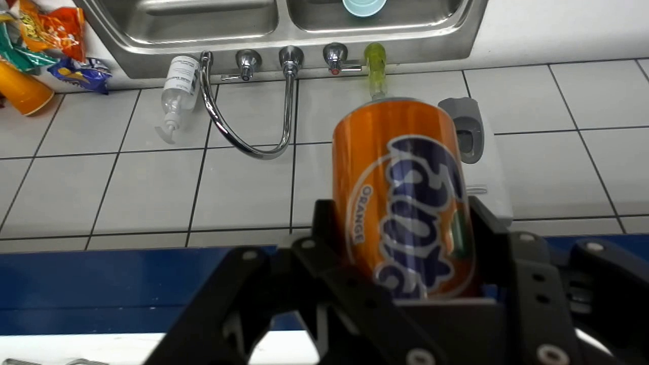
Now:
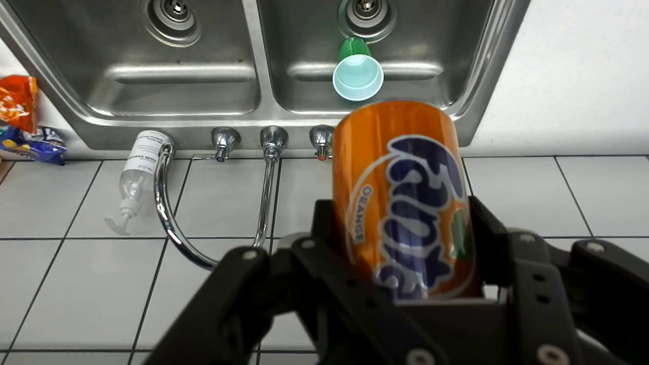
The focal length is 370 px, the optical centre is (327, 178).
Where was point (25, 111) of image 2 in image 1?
[76, 41]
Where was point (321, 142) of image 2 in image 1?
[334, 58]
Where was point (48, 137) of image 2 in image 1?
[95, 65]
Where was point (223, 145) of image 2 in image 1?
[247, 65]
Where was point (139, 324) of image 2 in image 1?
[191, 212]
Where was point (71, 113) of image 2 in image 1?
[113, 43]
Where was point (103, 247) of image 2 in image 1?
[153, 157]
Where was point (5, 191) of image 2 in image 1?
[62, 118]
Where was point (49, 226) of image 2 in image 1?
[105, 143]
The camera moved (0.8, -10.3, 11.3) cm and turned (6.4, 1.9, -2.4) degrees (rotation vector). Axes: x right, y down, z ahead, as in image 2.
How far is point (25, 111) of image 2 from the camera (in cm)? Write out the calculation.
Match in image 1: (76, 41)
Lens distortion: small
With the camera's turn undone = (76, 41) rotated by (-6.4, -1.9, 2.4) degrees = (72, 73)
Parallax in x = 72 - 25 = 47 px
Pixels from centre = 72 - 327 = -255 px
Depth = (focal length * move right - pixels from centre * move ahead) / parallax = (370 * 0.8 - (-255) * 11.3) / 47 = (296 - (-2881.5)) / 47 = 3177.5 / 47 = 67.6 cm
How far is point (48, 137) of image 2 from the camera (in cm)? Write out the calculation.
Match in image 1: (95, 65)
Lens distortion: small
With the camera's turn undone = (95, 65) rotated by (-6.4, -1.9, 2.4) degrees = (89, 97)
Parallax in x = 89 - 48 = 41 px
Pixels from centre = 89 - 327 = -238 px
Depth = (focal length * move right - pixels from centre * move ahead) / parallax = (370 * 0.8 - (-238) * 11.3) / 41 = (296 - (-2689.4)) / 41 = 2985.4 / 41 = 72.8 cm
